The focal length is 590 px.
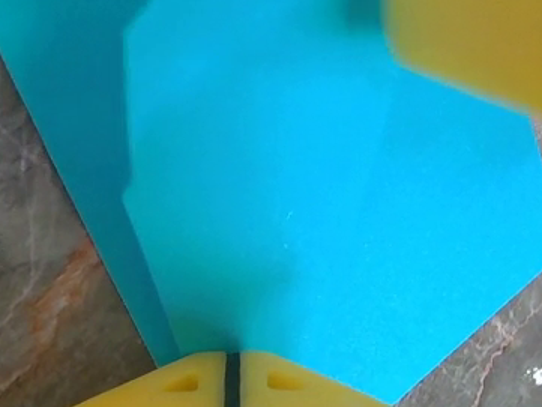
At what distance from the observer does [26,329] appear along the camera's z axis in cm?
8.0

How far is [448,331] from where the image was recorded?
0.123m

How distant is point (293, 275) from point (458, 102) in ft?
0.154

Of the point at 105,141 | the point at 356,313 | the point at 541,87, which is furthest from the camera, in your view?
the point at 356,313

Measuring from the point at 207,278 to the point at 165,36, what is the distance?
1.47 inches

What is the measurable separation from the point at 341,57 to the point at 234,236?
0.114 feet

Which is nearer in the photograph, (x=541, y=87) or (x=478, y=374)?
(x=541, y=87)

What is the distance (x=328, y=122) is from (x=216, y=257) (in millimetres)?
29

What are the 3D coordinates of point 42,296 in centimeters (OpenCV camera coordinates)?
(-3.2, 1.3, 8.1)

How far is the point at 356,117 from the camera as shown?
102mm

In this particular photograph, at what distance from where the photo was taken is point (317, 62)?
0.097m

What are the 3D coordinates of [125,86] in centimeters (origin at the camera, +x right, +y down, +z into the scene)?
(-2.1, -1.7, 8.2)

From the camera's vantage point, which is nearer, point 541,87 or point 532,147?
point 541,87

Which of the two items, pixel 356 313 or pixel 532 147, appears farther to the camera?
pixel 532 147

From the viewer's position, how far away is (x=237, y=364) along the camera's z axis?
86 millimetres

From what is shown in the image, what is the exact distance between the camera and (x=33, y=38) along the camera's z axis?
0.075 meters

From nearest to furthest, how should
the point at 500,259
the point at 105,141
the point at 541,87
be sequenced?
the point at 541,87
the point at 105,141
the point at 500,259

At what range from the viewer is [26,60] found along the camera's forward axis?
0.075 meters

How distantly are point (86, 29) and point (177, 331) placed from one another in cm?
4.7

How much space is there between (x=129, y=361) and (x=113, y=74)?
43 millimetres

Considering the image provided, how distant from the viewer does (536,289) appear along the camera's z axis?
0.453 feet

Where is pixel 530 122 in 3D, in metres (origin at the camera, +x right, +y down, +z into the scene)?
(0.055, -0.017, 0.128)

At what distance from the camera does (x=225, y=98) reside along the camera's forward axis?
0.089m
